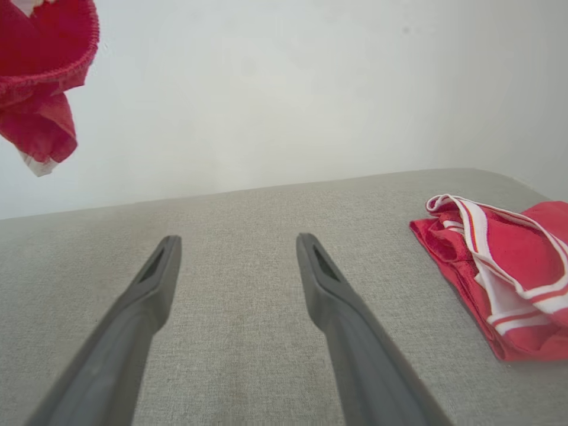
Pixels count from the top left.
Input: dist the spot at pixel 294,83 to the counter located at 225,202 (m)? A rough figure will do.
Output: Just about 0.28 m.
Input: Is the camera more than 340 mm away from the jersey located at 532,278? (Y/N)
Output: N
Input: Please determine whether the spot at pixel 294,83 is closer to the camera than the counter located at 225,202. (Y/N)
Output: N
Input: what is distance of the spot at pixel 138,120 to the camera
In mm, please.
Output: Looks like 566 mm.
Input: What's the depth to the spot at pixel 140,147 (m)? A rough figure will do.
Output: Roughly 0.59 m from the viewpoint.
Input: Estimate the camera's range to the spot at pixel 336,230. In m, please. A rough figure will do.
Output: It's about 0.32 m away.
